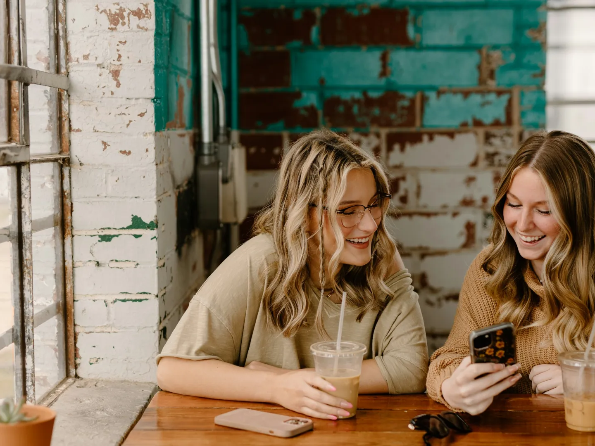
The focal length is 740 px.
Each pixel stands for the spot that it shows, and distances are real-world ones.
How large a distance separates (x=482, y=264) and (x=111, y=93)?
994 mm

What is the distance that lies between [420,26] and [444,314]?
106 centimetres

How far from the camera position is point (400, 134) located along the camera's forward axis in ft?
8.74

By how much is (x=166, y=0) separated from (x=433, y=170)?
1.22 meters

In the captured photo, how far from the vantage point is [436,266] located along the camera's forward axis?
273cm

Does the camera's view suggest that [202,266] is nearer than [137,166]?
No

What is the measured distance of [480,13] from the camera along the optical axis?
2600mm

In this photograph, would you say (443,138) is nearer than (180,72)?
No

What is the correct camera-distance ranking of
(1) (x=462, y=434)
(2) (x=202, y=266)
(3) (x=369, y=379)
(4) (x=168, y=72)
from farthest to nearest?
(2) (x=202, y=266) → (4) (x=168, y=72) → (3) (x=369, y=379) → (1) (x=462, y=434)

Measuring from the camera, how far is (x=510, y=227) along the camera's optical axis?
1727 mm

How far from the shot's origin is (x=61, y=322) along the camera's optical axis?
1.80m

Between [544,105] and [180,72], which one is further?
[544,105]

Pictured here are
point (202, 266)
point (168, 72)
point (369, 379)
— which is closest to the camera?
point (369, 379)

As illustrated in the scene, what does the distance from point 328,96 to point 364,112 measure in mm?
142

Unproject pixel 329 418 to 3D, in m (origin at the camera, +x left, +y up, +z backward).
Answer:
(-0.06, -0.36, -1.36)

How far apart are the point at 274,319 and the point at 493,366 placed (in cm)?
53

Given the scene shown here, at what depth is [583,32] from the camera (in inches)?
114

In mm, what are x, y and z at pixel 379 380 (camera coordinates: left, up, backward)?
(-173, -335, -1560)

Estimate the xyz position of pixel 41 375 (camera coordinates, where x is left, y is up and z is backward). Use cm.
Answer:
(62, -37, -178)

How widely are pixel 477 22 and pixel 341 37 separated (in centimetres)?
48

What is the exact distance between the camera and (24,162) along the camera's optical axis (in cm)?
145

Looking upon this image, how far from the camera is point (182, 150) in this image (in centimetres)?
205

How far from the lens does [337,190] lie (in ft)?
5.46
